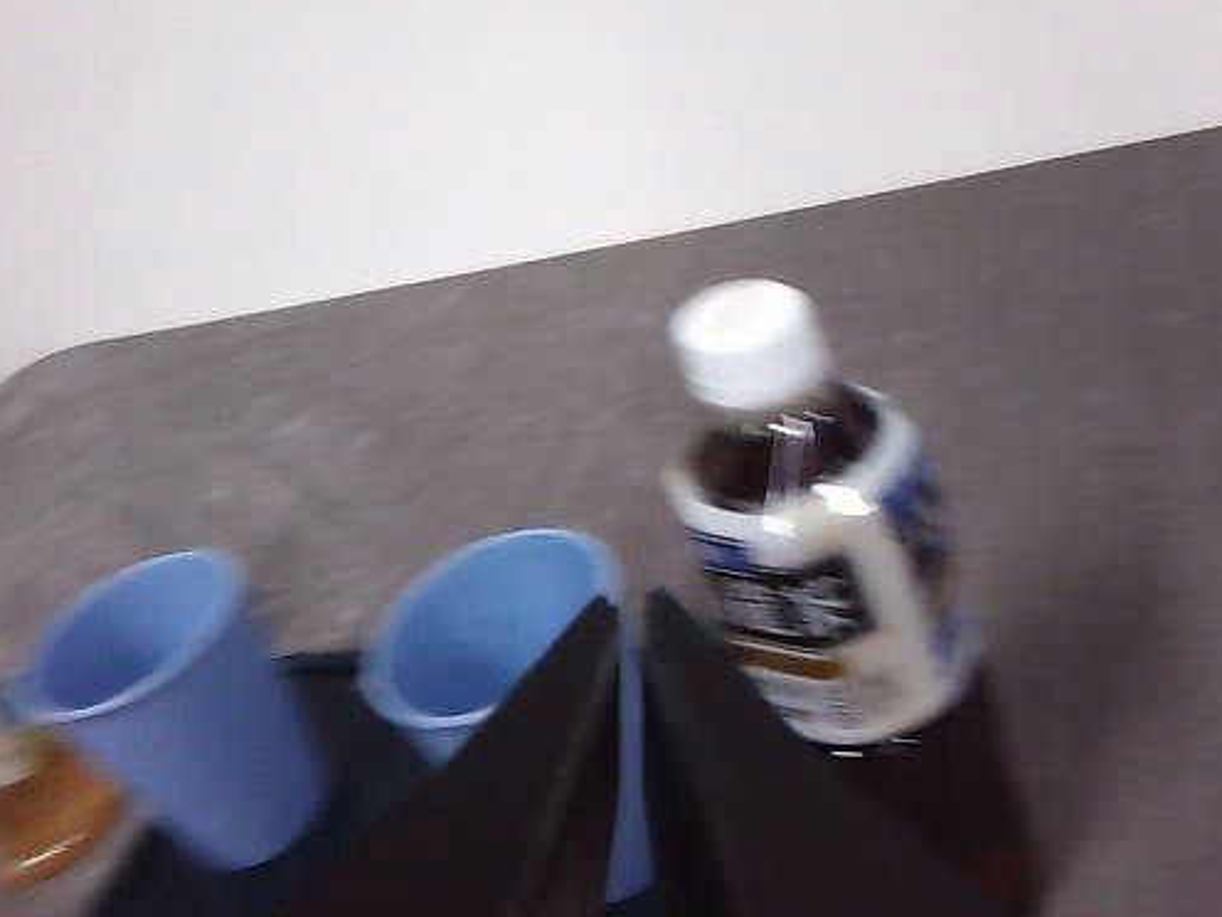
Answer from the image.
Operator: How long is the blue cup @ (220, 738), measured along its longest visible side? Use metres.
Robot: Best guess, 0.124 meters.
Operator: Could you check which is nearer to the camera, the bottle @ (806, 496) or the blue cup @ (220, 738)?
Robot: The closer one is the bottle.
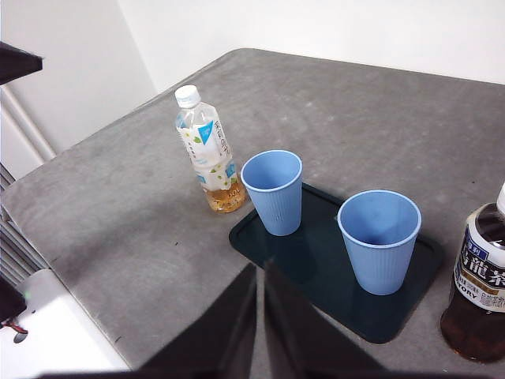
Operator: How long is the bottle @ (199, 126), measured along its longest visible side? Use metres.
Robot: Best guess, 0.206 meters.
